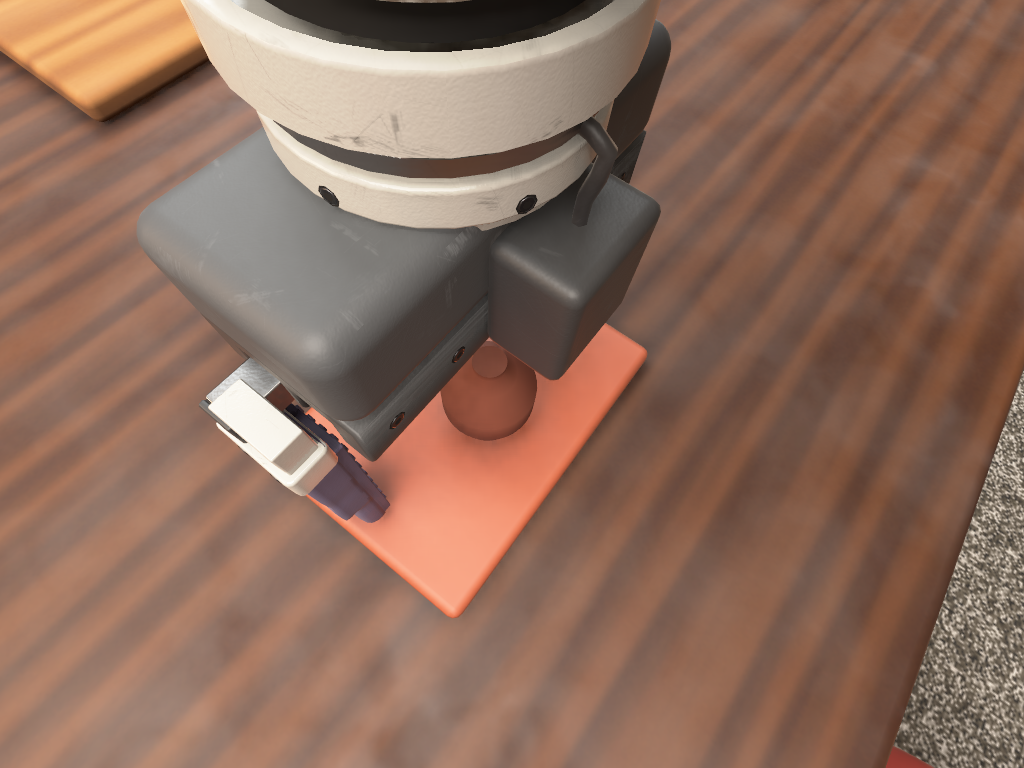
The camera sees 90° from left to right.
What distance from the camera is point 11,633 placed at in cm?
17.9

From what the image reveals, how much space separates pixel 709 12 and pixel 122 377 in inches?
16.49

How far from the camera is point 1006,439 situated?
1095 mm

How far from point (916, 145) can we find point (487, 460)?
12.80 inches

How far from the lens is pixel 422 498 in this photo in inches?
7.82

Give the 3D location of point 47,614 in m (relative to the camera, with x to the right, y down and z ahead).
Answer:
(-0.165, 0.082, 0.182)

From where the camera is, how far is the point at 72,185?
0.263 metres

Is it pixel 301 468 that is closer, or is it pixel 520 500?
pixel 301 468

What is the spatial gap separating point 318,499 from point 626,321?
165 millimetres

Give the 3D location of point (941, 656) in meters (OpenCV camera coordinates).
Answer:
(0.763, 0.484, 0.911)

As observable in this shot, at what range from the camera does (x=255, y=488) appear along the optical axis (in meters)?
0.204

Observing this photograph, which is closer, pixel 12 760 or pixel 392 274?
pixel 392 274

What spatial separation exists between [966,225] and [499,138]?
0.339 m

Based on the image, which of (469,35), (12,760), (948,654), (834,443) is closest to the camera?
(469,35)

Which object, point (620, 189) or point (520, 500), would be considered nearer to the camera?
point (620, 189)

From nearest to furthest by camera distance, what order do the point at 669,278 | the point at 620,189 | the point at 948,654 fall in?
the point at 620,189 < the point at 669,278 < the point at 948,654

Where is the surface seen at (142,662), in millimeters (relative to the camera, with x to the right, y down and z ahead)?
(-128, 97, 178)

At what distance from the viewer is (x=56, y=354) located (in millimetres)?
224

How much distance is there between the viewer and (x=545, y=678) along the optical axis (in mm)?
182

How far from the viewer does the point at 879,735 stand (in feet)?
0.592

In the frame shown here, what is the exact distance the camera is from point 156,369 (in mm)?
223

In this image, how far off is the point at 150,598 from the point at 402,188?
191 millimetres

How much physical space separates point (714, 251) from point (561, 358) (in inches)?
7.62
